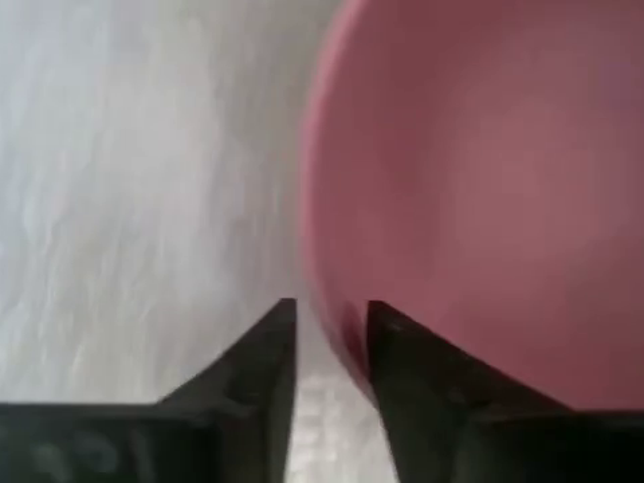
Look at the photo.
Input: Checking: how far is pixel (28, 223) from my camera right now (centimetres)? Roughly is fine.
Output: Roughly 12 cm.
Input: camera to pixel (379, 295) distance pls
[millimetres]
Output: Roughly 121 mm from the viewpoint.
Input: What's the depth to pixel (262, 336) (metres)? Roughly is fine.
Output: 0.08 m or so.
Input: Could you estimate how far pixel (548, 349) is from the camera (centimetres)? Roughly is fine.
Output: 14 cm or so.
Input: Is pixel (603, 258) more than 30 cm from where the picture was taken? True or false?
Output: false
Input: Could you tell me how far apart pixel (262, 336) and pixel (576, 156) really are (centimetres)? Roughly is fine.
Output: Close to 12 cm.
